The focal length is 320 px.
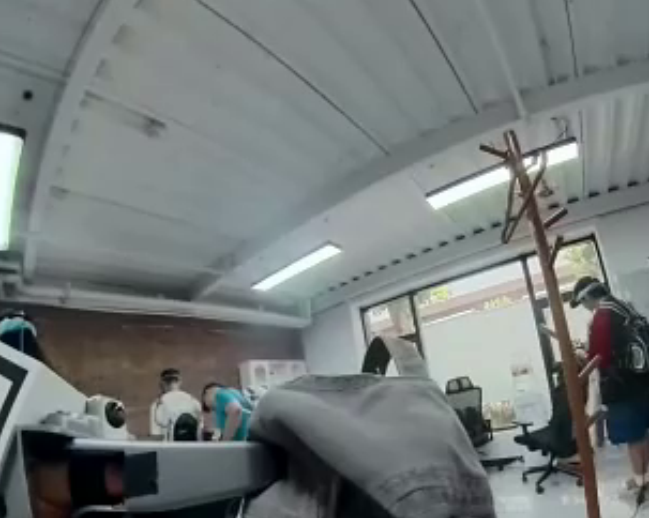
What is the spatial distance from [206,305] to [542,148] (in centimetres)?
390.3

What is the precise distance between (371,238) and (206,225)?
172.0 cm

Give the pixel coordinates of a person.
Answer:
[628,384]

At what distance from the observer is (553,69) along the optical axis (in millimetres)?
1719

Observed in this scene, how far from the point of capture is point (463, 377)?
3.418 m

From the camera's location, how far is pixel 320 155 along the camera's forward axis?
2.577 m

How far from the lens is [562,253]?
334.6 cm

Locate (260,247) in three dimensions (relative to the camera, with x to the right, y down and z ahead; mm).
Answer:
(-627, -122, 3409)

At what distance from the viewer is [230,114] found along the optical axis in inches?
85.59

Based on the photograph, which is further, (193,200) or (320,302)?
(320,302)

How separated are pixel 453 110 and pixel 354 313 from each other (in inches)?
130.96

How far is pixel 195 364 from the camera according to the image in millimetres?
4083

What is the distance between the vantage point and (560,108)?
1.758 m

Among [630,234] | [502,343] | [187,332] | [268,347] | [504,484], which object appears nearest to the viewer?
[504,484]

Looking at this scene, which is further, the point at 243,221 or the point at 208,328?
the point at 208,328

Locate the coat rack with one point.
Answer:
(549, 302)

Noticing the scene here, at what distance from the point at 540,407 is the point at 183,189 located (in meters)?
3.843

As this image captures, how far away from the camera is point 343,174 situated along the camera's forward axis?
279.5 cm

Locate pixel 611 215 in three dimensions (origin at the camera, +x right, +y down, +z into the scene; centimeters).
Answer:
(312.7, -75.1, 281.7)
